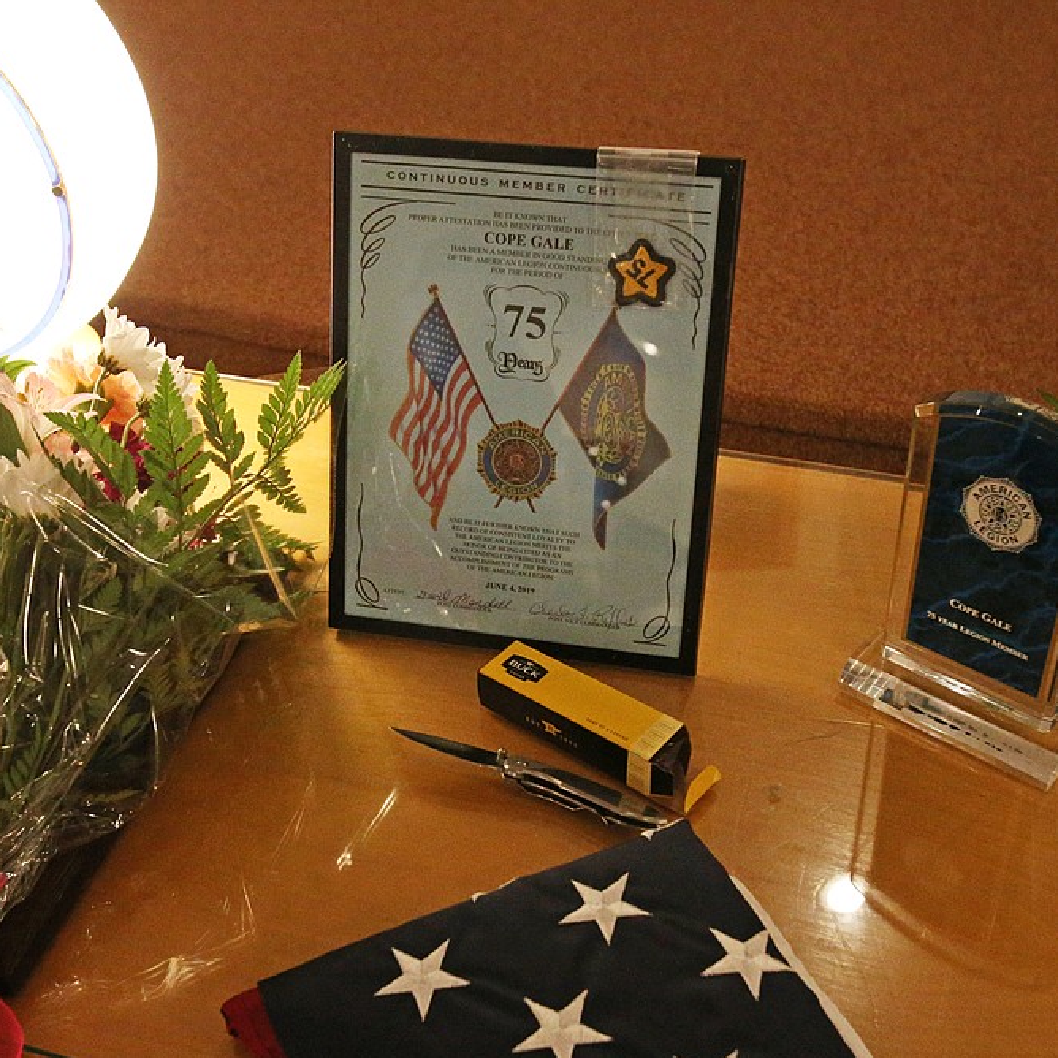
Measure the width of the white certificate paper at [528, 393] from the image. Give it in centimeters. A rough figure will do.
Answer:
The width of the white certificate paper at [528, 393] is 20 centimetres.
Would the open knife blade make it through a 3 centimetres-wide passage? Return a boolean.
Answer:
True
